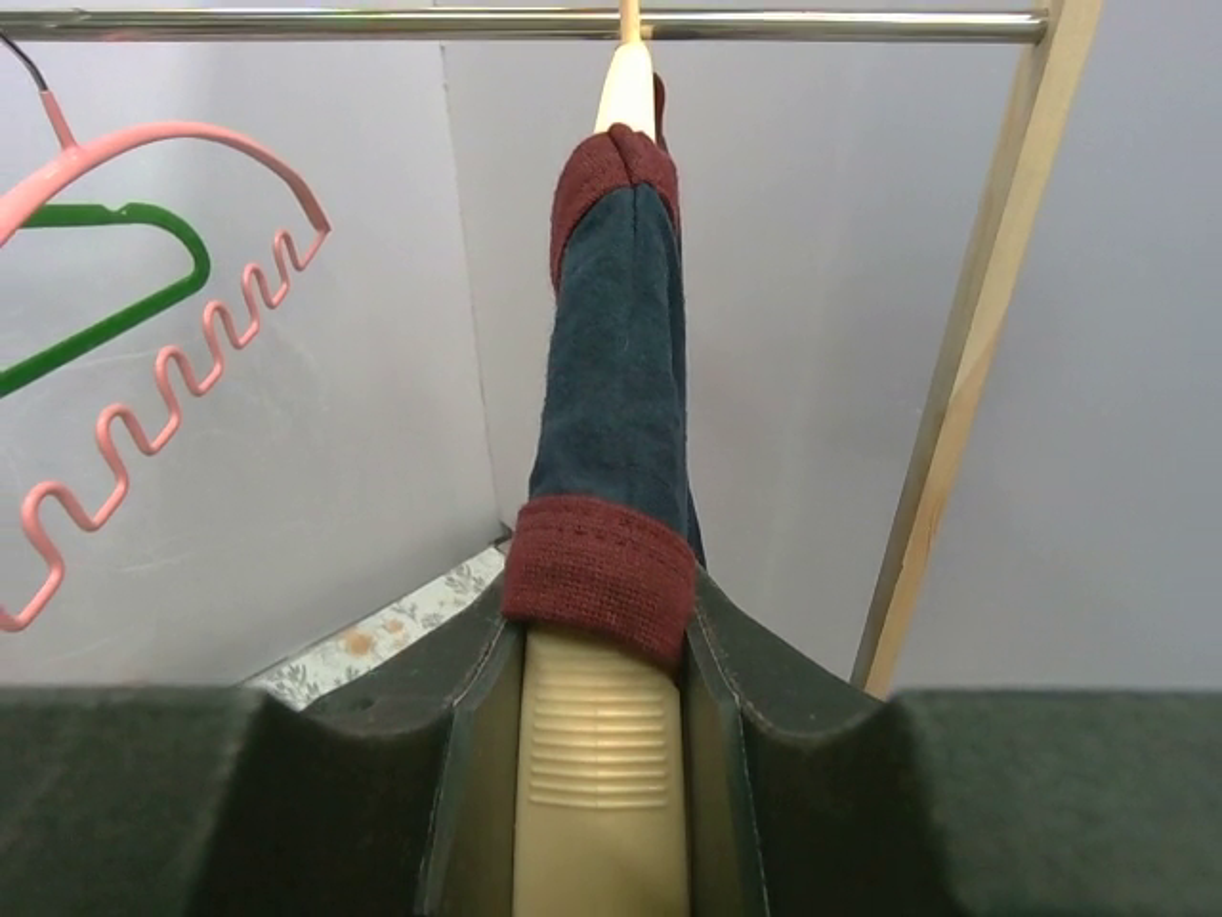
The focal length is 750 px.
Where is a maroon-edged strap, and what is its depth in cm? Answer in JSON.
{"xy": [600, 568], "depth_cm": 9.8}
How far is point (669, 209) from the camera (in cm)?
13.4
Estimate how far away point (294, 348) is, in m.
0.66
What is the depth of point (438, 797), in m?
0.06
